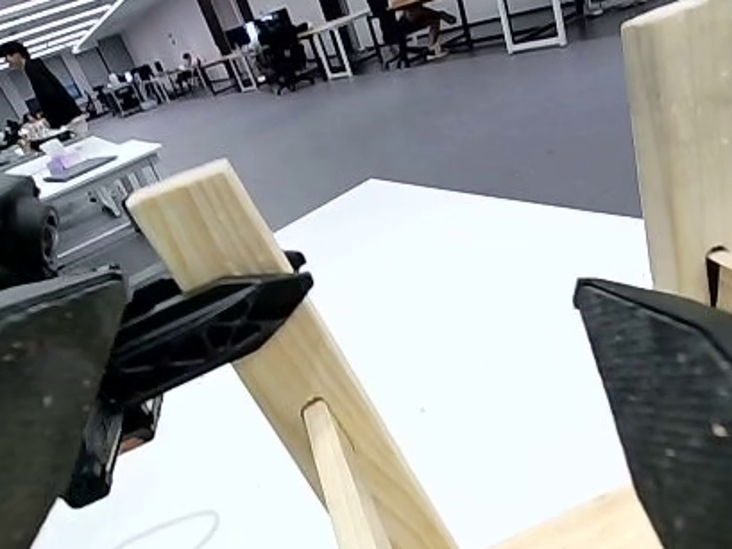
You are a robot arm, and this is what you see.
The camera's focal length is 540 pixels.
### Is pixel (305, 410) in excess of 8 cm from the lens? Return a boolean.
True

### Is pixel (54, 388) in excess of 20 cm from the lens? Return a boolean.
False

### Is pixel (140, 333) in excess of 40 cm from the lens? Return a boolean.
False

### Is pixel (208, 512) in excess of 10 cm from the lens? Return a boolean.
True

